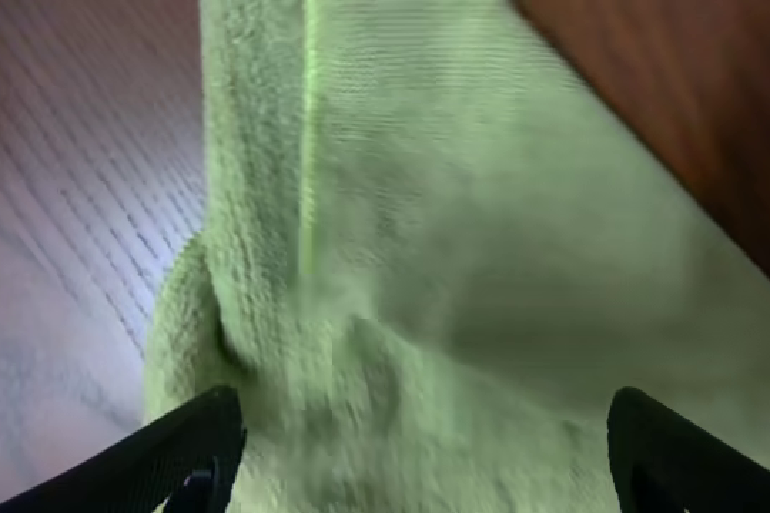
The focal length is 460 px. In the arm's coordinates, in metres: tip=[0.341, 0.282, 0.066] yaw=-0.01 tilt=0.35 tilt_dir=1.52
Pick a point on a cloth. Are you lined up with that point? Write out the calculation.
Cloth: pixel (438, 271)
Where the gripper would land: (417, 332)
Gap right in the image: about 0.008 m
Gap up in the image: about 0.022 m
Image right, in the arm's axes = (cos(yaw), sin(yaw)) = (cos(-0.01), sin(-0.01)) = (1.000, -0.010)
Image up, in the arm's axes = (-sin(yaw), cos(yaw)) = (0.010, 1.000)
Move = gap right * image right + gap up * image up = 0.008 * (1.000, -0.010) + 0.022 * (0.010, 1.000) = (0.008, 0.022) m
New position = tip + move = (0.341, 0.282) + (0.008, 0.022) = (0.349, 0.304) m
Length of the move = sqrt(0.008^2 + 0.022^2) = 0.023 m
Lined up (within 0.02 m)? 0.023 >= 0.02, so no
